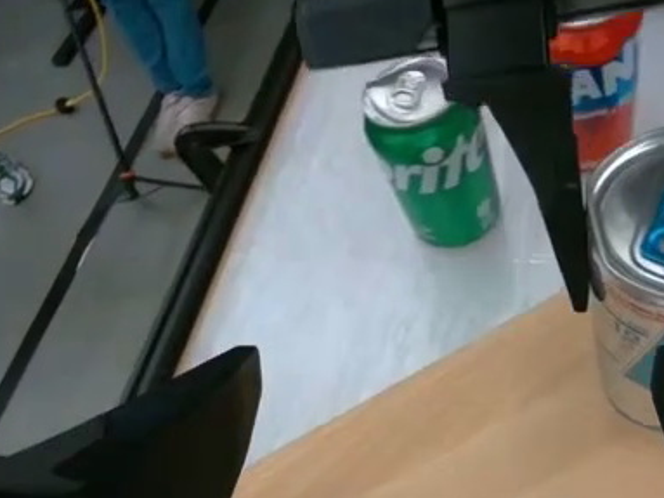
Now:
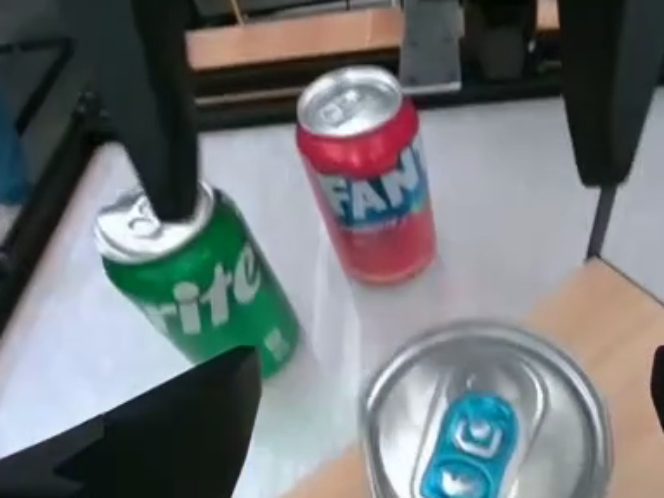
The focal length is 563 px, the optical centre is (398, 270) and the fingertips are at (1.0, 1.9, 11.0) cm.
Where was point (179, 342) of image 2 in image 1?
[405, 203]
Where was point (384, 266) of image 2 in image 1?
[584, 153]
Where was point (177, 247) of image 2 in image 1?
[429, 118]
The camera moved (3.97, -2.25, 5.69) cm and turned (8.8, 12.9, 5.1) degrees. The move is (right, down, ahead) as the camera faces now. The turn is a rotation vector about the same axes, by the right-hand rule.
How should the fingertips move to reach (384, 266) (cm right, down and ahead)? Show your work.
Match in image 1: (584, 153)
Lens distortion: small
Without the rotation = (584, 153) rotated by (-8.8, -12.9, -5.1) degrees = (442, 235)
Disparity in x = 442 − 384 = 58 px
Pixels from centre = 442 − 398 = 44 px
Depth = (focal length × move right − pixels from centre × move ahead) / disparity = (563 × 3.97 − 44 × 5.69) / 58 = (2235.11 − 250.36) / 58 = 1984.75 / 58 = 34.2 cm
Right of the camera = (x − centre x) × depth / focal length = (384 − 398) × 34.2 / 563 = -0.9 cm
Down from the camera = (y − centre y) × depth / focal length = (266 − 270) × 34.2 / 563 = -0.2 cm
Offset = (right, down, depth) − fingertips = (-0.9, -0.2, 34.2) − (1.0, 1.9, 11.0) = (-1.9, -2.1, 23.2) cm
Would closing now pinch that exact spot? no
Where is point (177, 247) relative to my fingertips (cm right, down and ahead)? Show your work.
Match in image 1: (429, 118)
Lens distortion: small
Without the rotation = (429, 118) rotated by (-8.8, -12.9, -5.1) degrees = (292, 210)
Disparity in x = 292 − 177 = 115 px
Pixels from centre = 292 − 398 = -106 px
Depth = (focal length × move right − pixels from centre × move ahead) / disparity = (563 × 3.97 − (-106) × 5.69) / 115 = (2235.11 − (-603.14)) / 115 = 2838.25 / 115 = 24.7 cm
Right of the camera = (x − centre x) × depth / focal length = (177 − 398) × 24.7 / 563 = -9.7 cm
Down from the camera = (y − centre y) × depth / focal length = (247 − 270) × 24.7 / 563 = -1.0 cm
Offset = (right, down, depth) − fingertips = (-9.7, -1.0, 24.7) − (1.0, 1.9, 11.0) = (-10.7, -2.9, 13.7) cm
Would closing now pinch that exact spot? no
